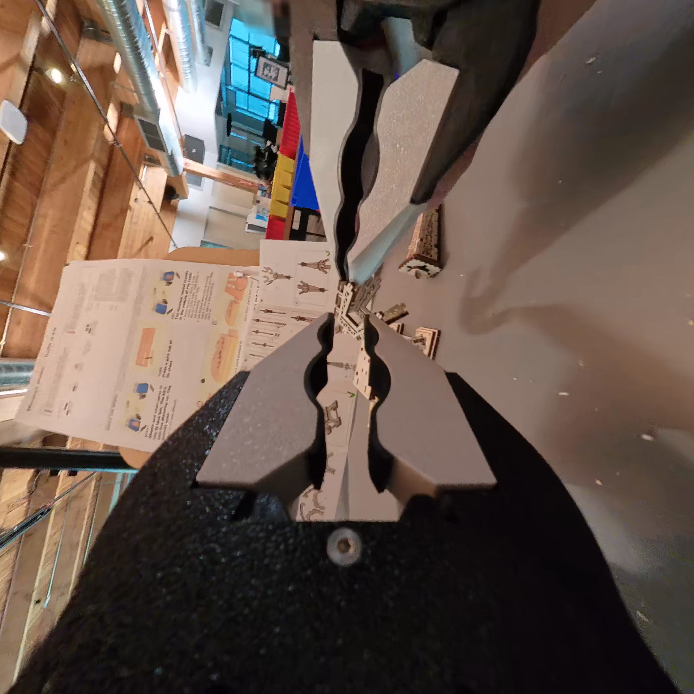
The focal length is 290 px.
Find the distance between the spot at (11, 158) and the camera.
about 3.003 meters

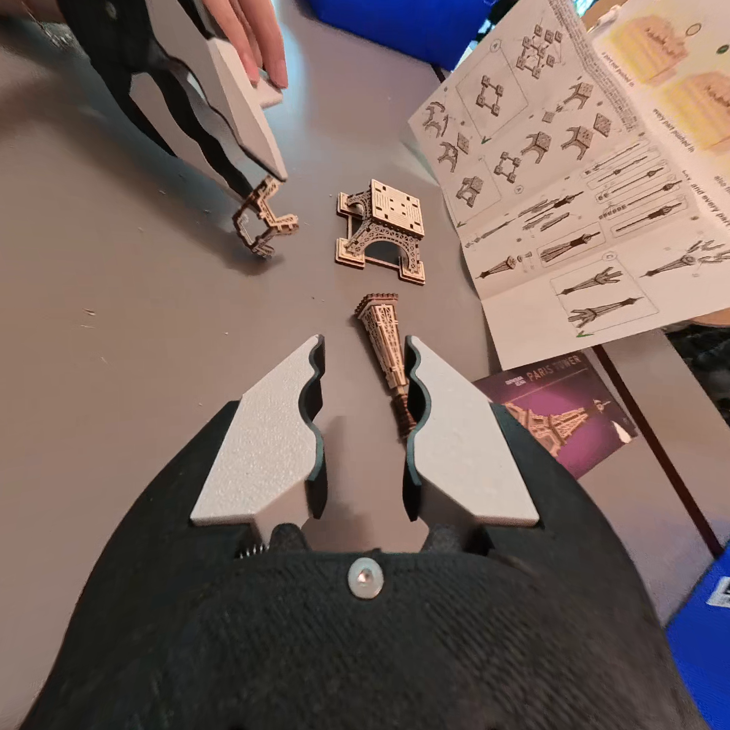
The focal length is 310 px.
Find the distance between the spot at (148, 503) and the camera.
about 0.064 meters

